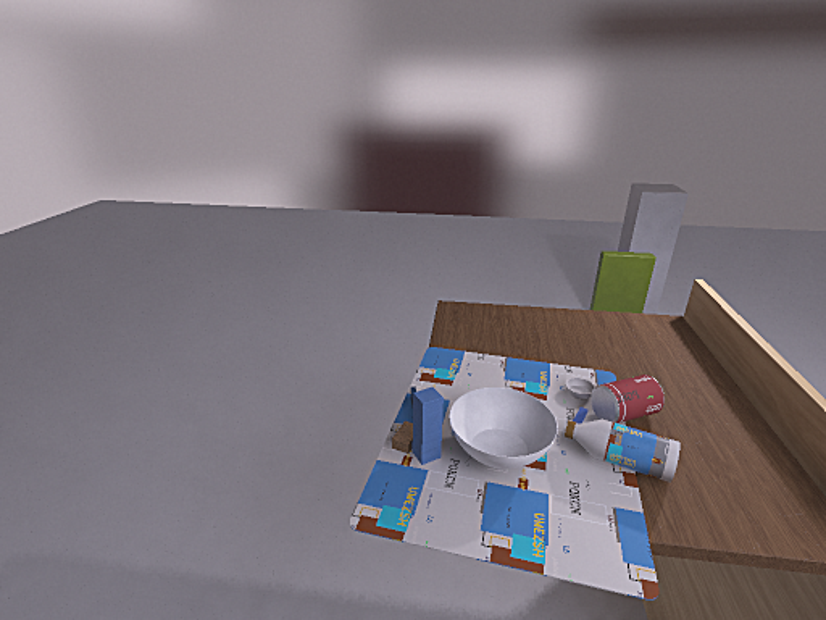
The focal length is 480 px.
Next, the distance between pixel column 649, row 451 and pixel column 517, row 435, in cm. 21.3
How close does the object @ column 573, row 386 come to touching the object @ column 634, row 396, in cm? 2.0
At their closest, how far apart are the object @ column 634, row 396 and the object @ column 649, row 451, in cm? 3.6
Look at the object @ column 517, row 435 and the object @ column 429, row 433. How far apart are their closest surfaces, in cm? 1.6
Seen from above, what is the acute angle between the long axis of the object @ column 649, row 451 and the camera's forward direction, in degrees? 62
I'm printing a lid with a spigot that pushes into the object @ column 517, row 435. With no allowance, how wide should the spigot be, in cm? 17.5
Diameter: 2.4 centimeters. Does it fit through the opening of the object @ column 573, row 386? yes
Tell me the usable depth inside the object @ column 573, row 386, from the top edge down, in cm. 1.5
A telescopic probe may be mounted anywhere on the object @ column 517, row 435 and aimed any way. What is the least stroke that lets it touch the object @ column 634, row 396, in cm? 12.4
